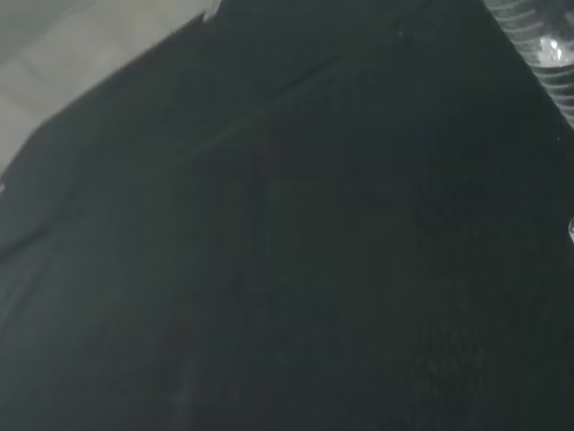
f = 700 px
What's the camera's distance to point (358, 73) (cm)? Approximately 44.2 cm.
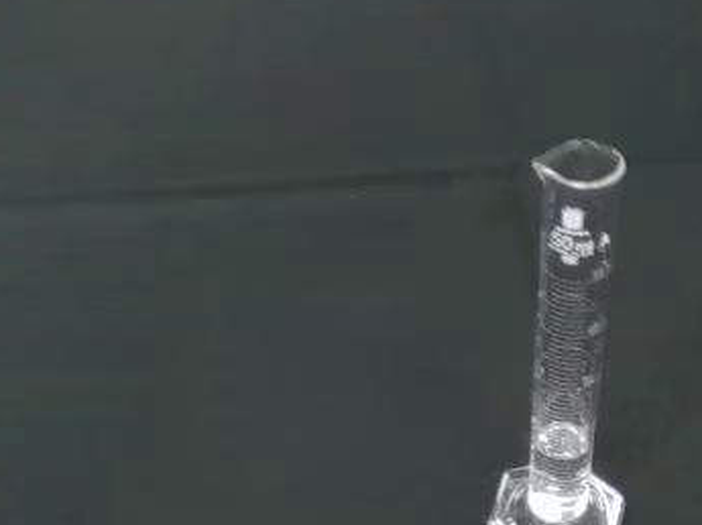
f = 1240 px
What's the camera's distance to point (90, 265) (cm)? Approximately 70.5 cm.
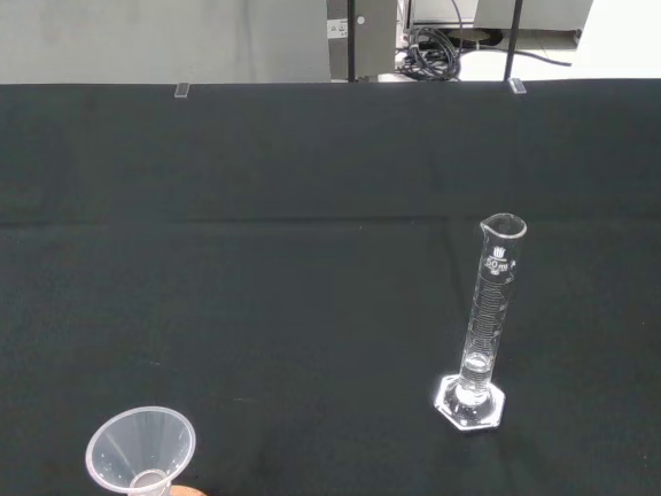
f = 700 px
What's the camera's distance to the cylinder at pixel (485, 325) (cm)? Approximately 53.0 cm.
